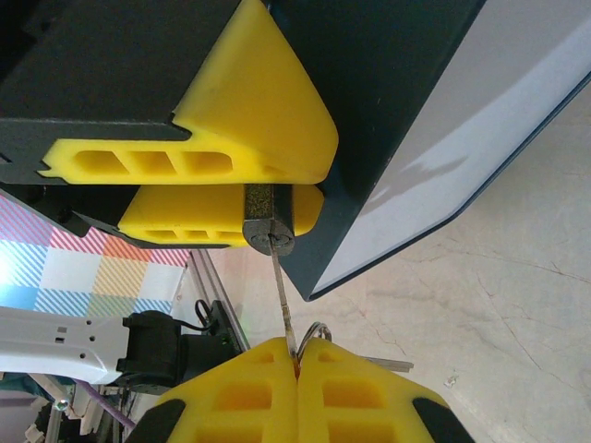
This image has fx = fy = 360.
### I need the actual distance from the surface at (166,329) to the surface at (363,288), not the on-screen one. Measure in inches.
10.2 in or so.

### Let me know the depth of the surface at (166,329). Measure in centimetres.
It's roughly 43.7 cm from the lens.

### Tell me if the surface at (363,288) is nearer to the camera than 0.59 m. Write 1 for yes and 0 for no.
1

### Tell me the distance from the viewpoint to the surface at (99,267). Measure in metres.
Depth: 0.697 m.

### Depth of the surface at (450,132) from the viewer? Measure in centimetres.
About 11.3 cm from the camera.

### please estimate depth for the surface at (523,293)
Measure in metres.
Estimated at 0.202 m.

